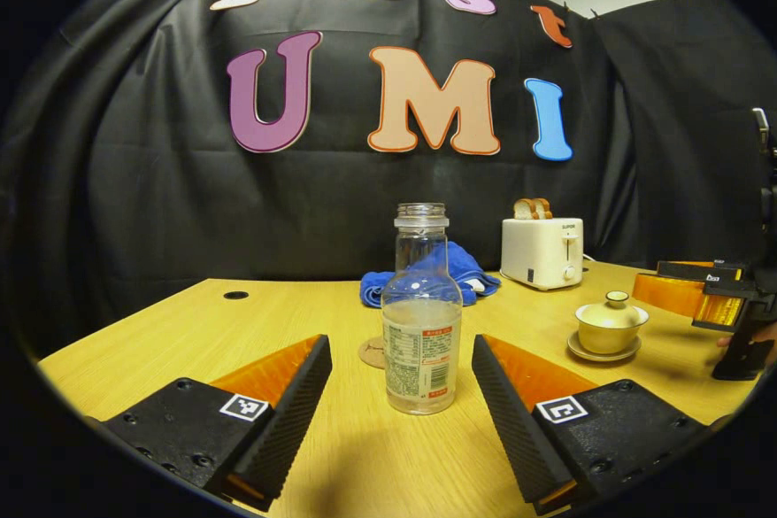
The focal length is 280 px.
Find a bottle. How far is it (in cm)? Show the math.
Location: (423, 299)
Opposite edges: (382, 308), (460, 308)
Span in the image = 460 - 382 = 78 px
Real span: about 5.1 cm
Distance from the camera = focal length * real span / span in the image = 280 * 5.1 / 78 = 18.3 cm
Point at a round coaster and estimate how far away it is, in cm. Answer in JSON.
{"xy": [372, 355], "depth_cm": 27.9}
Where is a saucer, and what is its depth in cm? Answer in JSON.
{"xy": [580, 351], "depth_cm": 21.6}
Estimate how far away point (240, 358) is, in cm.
23.8
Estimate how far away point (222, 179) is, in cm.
52.4
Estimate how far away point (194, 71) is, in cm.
46.2
